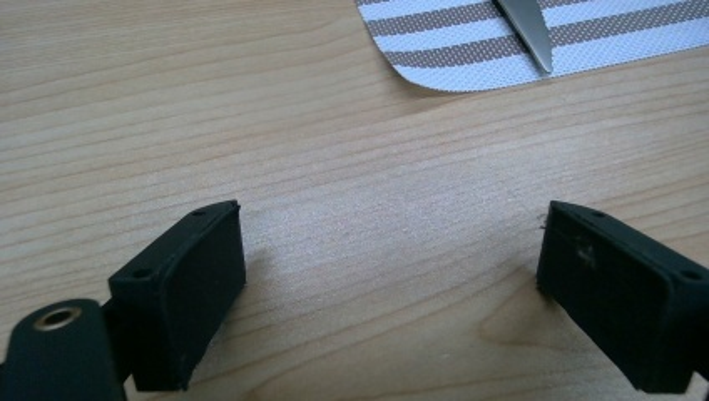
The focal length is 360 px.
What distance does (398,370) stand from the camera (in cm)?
9.2

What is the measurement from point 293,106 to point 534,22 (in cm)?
10.1

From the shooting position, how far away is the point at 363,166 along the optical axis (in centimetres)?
11.9

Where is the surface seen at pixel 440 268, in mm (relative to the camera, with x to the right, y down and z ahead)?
(25, 20, 105)

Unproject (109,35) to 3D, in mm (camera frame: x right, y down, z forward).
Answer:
(-99, -67, 145)

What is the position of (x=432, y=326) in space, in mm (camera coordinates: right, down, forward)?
(21, 34, 97)

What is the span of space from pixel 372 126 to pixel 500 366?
8.3 cm

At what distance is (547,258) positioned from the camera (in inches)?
3.42

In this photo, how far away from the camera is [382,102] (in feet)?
0.431

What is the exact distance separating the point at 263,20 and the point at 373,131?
7.2 centimetres

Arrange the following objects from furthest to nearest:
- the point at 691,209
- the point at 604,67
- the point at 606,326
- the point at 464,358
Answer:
the point at 604,67
the point at 691,209
the point at 464,358
the point at 606,326

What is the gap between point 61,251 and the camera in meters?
0.104

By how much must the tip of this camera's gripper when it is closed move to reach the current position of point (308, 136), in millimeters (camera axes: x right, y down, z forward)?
(-26, -29, 12)

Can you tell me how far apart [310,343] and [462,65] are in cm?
11.2

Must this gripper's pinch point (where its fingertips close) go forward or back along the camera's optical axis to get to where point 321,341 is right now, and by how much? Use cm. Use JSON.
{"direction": "back", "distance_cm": 1.7}

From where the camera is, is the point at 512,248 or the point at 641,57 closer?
the point at 512,248

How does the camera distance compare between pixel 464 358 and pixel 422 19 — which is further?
pixel 422 19

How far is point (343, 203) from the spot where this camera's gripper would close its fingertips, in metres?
0.015

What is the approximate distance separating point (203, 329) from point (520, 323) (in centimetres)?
8.0

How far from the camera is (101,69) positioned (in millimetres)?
137

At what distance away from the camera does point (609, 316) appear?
0.226ft

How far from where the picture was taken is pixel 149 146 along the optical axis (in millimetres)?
121

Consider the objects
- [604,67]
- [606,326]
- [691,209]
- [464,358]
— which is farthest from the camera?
[604,67]

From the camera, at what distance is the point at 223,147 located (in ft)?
0.399

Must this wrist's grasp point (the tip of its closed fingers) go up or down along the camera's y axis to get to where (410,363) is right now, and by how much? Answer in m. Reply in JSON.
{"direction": "down", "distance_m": 0.035}

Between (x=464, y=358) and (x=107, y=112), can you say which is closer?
(x=464, y=358)
